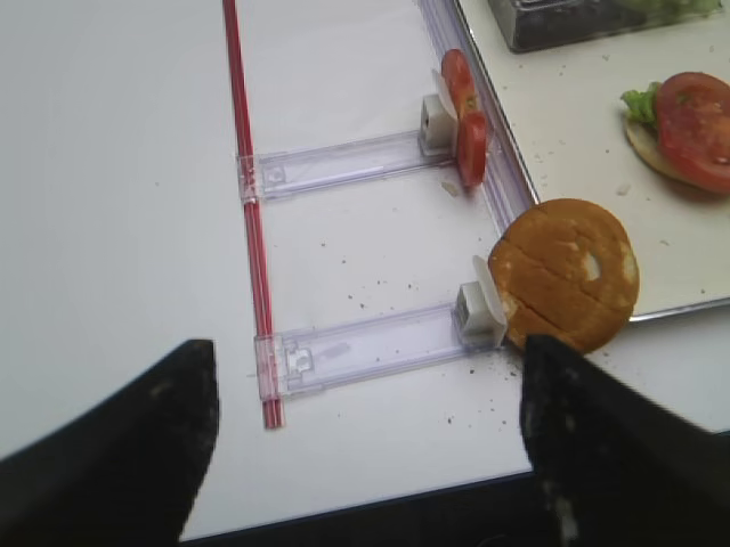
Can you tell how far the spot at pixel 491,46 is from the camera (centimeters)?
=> 44.7 cm
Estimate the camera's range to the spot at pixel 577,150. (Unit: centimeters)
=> 39.4 cm
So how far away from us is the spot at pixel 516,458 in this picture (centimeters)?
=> 30.4 cm
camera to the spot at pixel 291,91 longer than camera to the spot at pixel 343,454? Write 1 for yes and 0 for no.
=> 1
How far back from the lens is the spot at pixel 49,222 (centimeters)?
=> 39.6 cm
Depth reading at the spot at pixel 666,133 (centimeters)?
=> 35.9 cm
